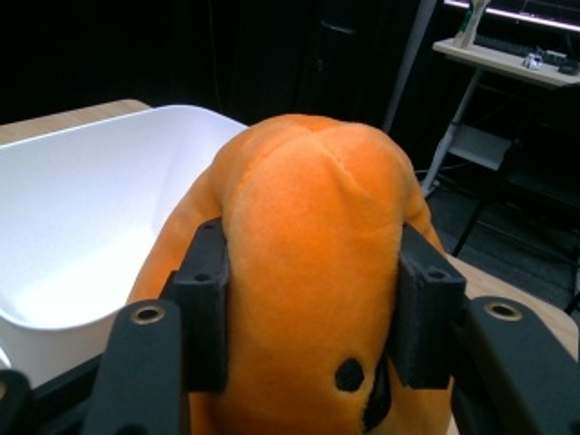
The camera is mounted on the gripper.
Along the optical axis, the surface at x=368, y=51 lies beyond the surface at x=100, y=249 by 1.61m.
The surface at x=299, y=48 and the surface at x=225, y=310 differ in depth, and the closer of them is the surface at x=225, y=310.
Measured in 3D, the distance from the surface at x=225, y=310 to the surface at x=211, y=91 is 1.72m.
